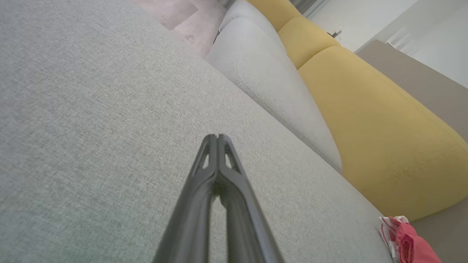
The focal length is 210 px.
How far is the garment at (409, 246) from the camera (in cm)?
37.0
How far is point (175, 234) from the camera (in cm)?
5.6
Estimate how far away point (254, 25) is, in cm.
134.0
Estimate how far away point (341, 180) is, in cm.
48.3
